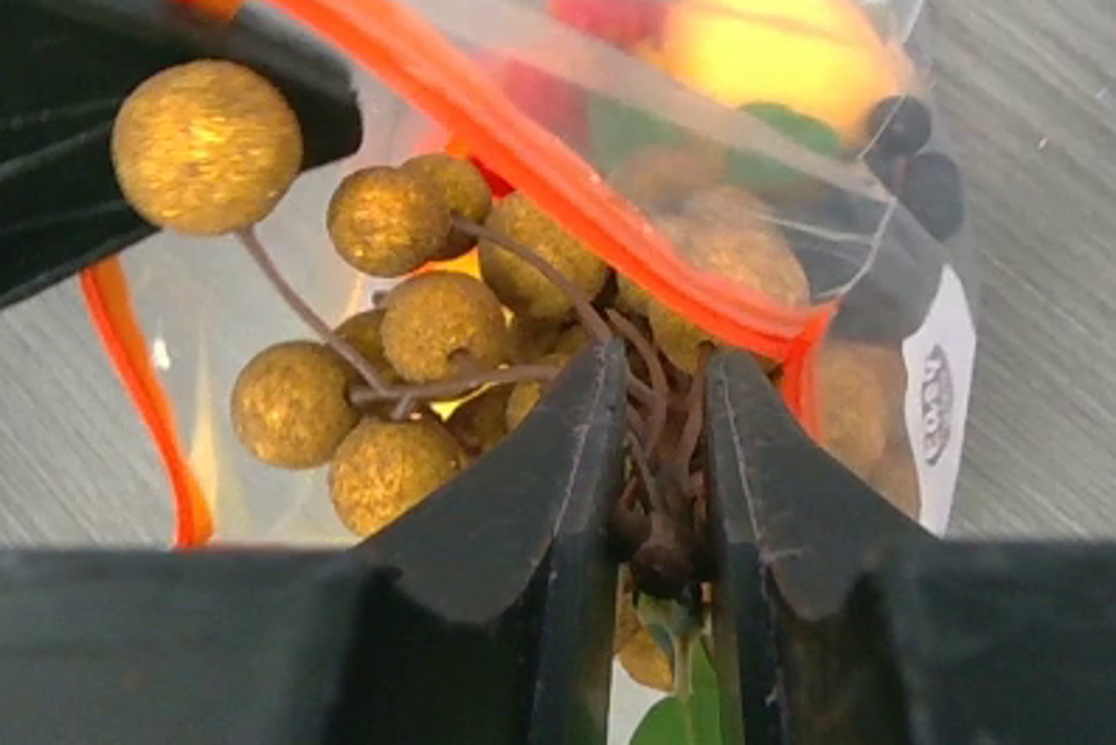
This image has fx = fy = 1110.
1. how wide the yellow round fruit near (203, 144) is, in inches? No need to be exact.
approximately 1 in
